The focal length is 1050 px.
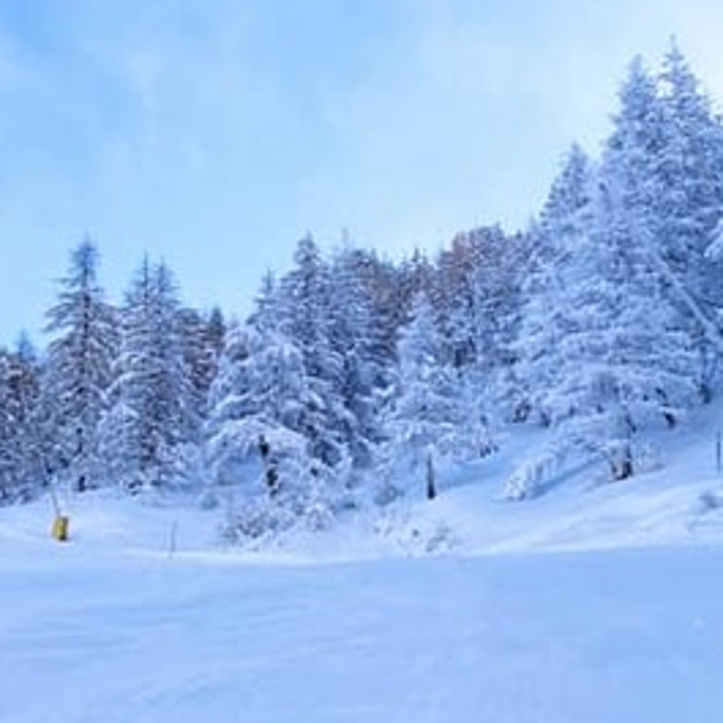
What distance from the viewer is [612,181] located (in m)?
31.9

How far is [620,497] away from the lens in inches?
1086

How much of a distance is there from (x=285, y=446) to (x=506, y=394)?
996 centimetres

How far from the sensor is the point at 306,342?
4454 centimetres

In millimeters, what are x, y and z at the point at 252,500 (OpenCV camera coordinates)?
(-3957, 5160, 41421)

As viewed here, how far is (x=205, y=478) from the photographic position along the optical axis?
153ft

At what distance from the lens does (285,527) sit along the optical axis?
36172 mm

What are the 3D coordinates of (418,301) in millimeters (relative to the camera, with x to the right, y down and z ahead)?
(2508, -2599, 44776)

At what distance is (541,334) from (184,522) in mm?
17493

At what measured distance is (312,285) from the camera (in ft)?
149

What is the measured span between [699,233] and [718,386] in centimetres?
768

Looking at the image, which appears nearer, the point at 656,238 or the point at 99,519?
the point at 656,238

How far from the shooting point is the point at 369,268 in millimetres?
74953

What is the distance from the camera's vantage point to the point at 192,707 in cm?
742

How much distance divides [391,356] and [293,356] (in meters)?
18.4

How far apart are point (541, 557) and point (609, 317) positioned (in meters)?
19.5

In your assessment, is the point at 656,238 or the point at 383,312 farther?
the point at 383,312

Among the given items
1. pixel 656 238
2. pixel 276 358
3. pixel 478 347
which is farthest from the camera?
pixel 478 347

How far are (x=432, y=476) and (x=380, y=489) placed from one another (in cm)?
211

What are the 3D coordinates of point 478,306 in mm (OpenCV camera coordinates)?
(6534, -3049, 57622)

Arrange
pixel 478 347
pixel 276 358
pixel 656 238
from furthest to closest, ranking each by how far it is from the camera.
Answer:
pixel 478 347 → pixel 276 358 → pixel 656 238

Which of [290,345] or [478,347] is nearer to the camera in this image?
[290,345]

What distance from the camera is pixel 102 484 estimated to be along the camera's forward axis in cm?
5104
